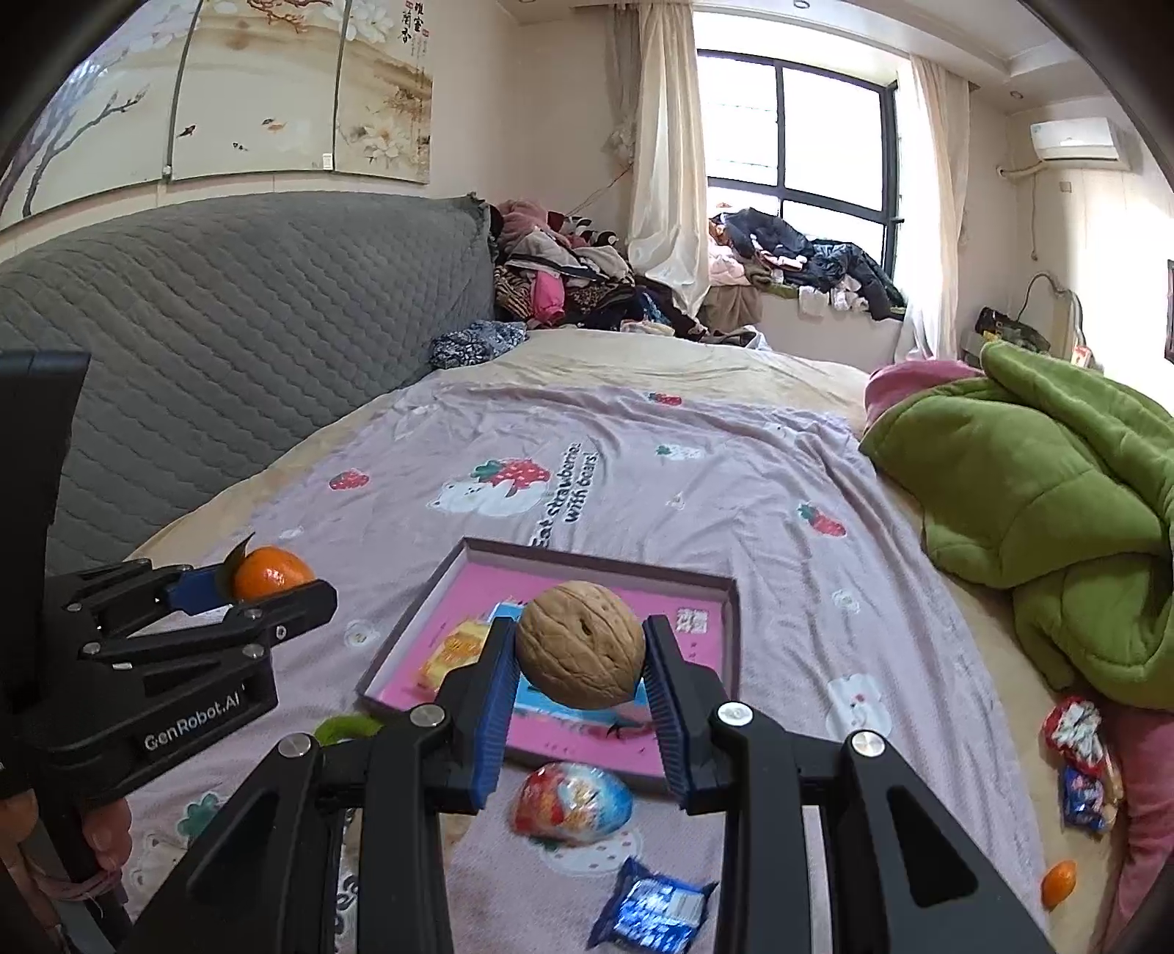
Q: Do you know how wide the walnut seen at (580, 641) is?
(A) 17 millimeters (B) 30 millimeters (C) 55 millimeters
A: (B)
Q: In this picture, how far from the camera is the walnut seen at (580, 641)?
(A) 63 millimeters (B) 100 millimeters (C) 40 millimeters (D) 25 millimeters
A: (B)
